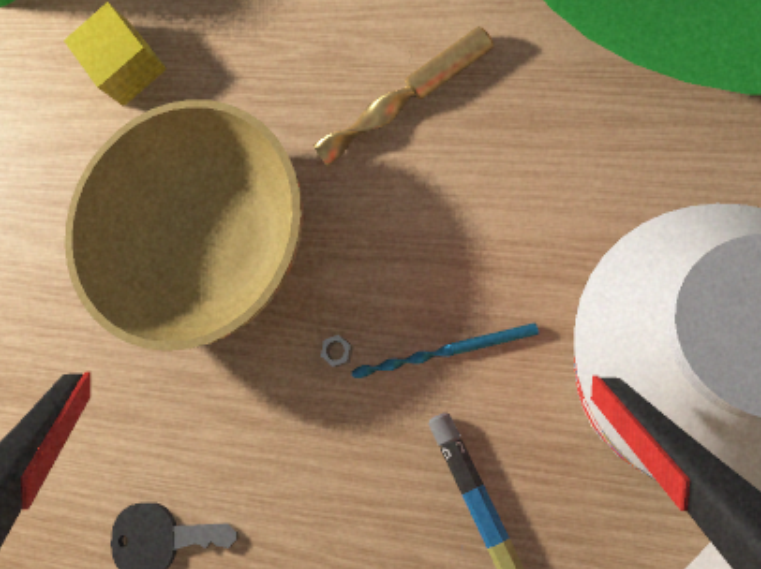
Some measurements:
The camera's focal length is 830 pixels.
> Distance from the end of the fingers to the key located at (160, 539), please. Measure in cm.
The fingertips are 17.3 centimeters from the key located at (160, 539).
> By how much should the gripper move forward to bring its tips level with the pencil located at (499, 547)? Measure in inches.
It's 3.4 inches.
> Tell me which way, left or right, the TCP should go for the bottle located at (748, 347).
My answer: right.
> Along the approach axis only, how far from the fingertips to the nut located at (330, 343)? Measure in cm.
That'd be 13.3 centimeters.
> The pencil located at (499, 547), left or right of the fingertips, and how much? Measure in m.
0.053 meters right, approximately.
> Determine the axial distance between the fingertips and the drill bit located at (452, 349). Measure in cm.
Close to 11.9 centimeters.
